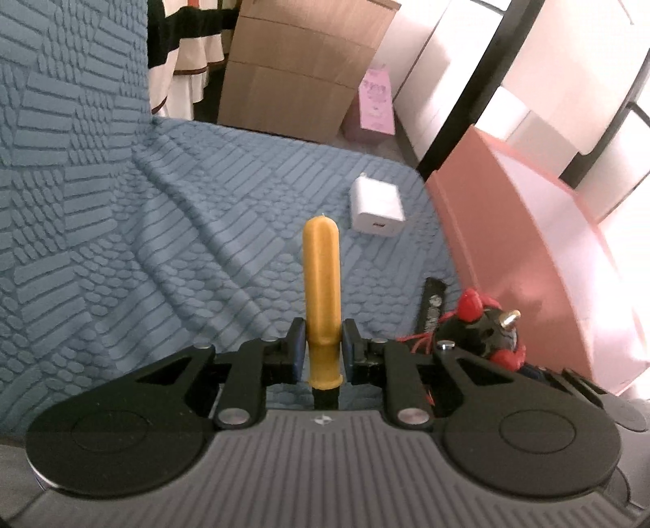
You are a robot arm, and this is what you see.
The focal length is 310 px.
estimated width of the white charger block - 0.055 metres.
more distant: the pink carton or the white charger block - The pink carton.
